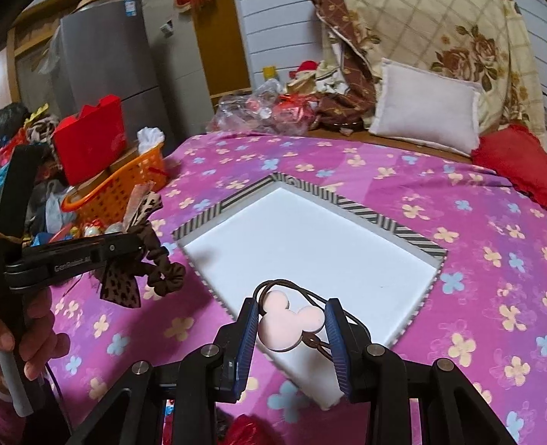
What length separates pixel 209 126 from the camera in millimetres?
1017

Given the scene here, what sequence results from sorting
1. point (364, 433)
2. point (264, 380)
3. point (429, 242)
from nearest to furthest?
point (364, 433) < point (264, 380) < point (429, 242)

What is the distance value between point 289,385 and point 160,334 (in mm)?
175

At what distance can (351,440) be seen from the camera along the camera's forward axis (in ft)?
0.422

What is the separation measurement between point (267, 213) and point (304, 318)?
297 mm

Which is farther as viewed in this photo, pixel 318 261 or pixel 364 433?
pixel 318 261

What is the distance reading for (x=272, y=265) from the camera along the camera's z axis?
0.310m

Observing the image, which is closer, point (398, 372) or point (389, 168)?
point (398, 372)

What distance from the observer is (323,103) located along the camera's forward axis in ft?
2.652

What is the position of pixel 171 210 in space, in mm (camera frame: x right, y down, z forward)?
(-228, -31, 496)

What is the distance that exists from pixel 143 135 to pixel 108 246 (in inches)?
20.29

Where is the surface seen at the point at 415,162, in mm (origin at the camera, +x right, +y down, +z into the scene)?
(329, -149, 470)

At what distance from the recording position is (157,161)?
22.20 inches

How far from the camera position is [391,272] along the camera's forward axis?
262mm

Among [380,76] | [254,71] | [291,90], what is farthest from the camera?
[254,71]

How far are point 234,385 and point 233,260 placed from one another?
27.2cm

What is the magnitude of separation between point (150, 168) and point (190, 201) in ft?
0.554

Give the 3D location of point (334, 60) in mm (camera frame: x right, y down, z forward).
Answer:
(242, -691, 802)

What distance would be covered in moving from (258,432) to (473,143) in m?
0.910

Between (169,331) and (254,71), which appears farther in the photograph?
(254,71)

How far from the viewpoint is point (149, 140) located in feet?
1.813

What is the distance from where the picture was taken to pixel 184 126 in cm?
162.0

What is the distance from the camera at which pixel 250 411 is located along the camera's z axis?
0.554ft
